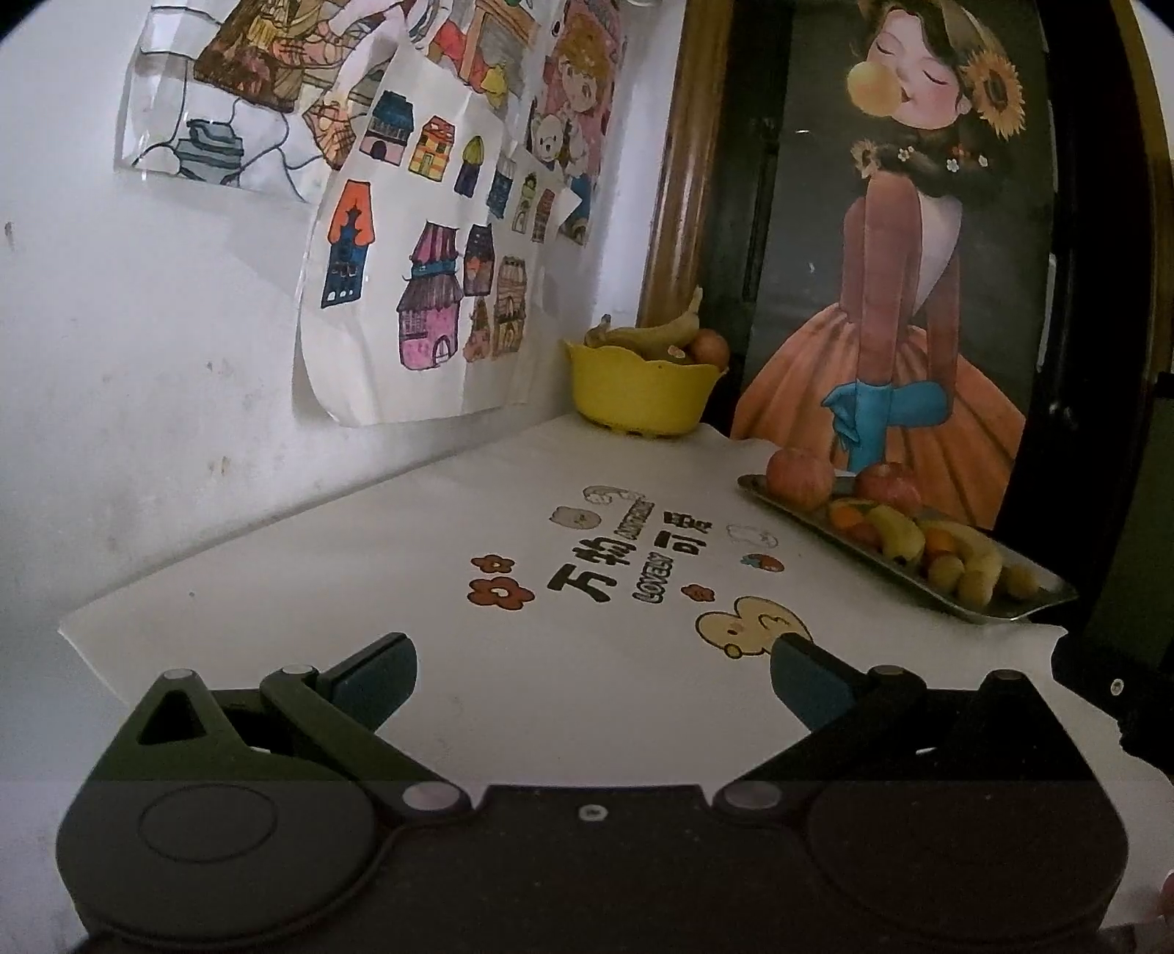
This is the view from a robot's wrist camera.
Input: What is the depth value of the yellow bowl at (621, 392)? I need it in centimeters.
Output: 63.8 cm
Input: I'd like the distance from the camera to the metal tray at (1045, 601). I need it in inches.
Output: 12.0 in
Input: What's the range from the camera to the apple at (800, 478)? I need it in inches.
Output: 17.7 in
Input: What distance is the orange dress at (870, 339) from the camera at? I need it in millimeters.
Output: 899 mm
